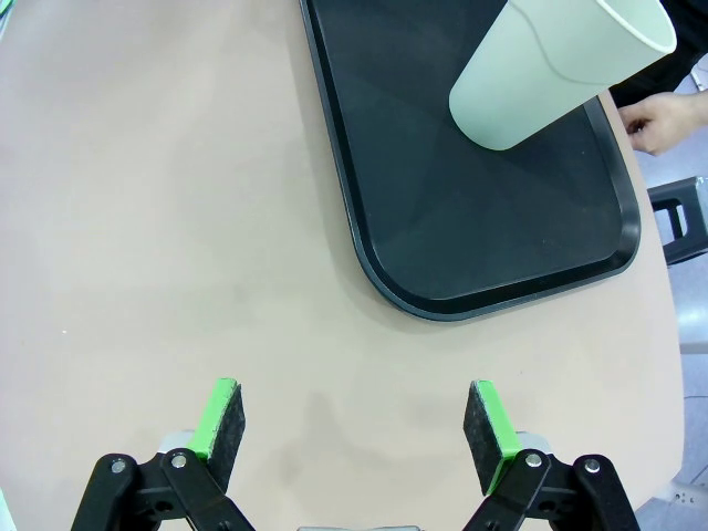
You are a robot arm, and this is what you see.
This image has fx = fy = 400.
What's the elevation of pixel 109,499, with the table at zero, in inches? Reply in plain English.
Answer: It's 6.3 inches up.
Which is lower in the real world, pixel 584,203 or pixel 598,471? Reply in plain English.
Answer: It's pixel 584,203.
